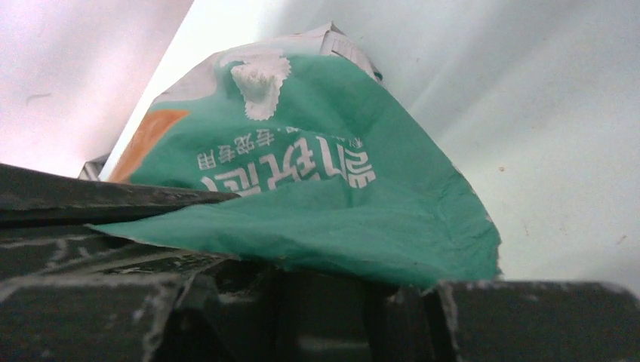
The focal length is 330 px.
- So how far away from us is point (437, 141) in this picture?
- That's 33.3 cm.
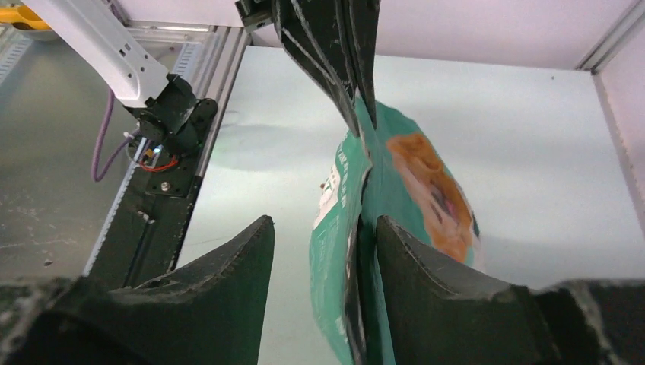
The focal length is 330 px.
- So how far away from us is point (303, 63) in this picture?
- That's 20.6 cm.
